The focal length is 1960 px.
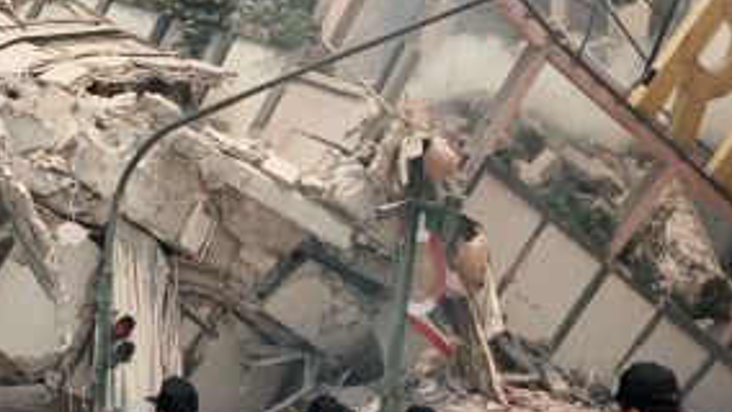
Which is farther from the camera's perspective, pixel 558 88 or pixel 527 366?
pixel 558 88

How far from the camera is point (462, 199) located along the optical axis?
18.3 meters

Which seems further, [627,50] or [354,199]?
[627,50]

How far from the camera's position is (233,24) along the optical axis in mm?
20745

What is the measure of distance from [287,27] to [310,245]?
332 cm

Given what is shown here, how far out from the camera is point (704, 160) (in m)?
22.2

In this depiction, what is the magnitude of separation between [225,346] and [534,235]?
3.90 metres

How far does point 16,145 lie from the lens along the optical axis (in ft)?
55.3

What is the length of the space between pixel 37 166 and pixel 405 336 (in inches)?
151

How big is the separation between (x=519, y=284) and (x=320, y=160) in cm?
313

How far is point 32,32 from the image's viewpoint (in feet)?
61.3

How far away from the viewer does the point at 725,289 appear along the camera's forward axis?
2248cm

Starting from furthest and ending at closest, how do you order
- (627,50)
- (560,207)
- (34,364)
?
1. (627,50)
2. (560,207)
3. (34,364)

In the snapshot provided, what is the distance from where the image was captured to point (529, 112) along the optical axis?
78.0 ft

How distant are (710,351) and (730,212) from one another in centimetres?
158

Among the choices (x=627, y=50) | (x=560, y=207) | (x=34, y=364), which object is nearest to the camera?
(x=34, y=364)

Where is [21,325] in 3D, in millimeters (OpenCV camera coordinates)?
(-2958, 1029, 16780)

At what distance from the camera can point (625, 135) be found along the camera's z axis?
2384 centimetres

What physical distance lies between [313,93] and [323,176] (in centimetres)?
152

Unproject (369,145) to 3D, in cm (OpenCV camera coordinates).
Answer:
(3, -55, 1793)

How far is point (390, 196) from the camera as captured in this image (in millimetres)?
17670

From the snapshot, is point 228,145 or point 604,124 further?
point 604,124

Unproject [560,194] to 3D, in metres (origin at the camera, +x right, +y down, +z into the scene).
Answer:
(2.13, -0.13, 21.53)
